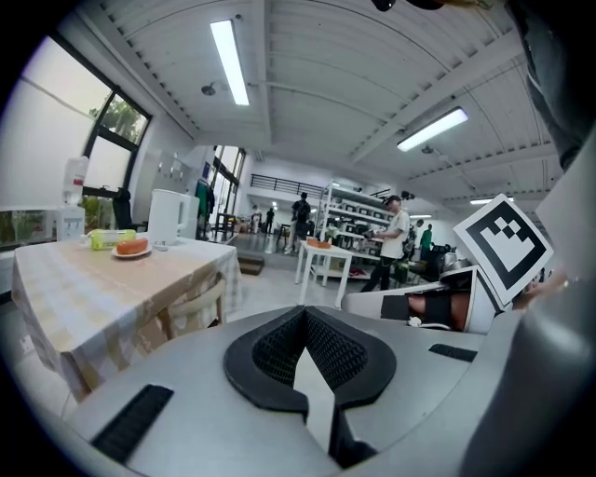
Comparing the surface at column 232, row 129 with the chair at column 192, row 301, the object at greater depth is the surface at column 232, row 129.
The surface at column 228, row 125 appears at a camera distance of 2.37 metres.
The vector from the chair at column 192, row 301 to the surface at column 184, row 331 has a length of 0.16 metres.
